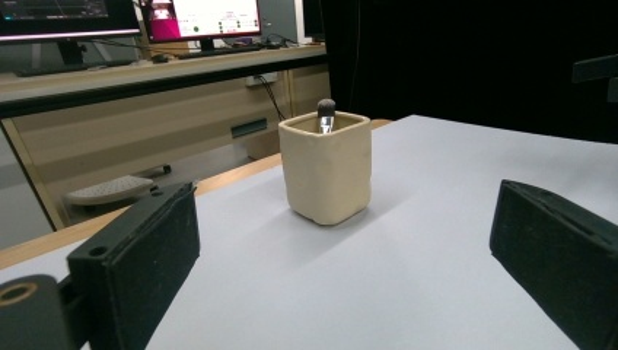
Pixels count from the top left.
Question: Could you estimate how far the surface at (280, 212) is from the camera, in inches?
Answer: 15.2 inches.

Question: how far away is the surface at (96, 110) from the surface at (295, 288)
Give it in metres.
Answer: 1.300 metres.

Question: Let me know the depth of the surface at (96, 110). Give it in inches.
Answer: 48.0 inches.

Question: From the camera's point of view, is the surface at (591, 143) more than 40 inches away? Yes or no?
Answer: No.

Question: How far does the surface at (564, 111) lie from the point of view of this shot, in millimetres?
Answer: 940 millimetres.

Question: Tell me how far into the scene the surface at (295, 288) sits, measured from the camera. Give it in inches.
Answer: 10.6 inches.

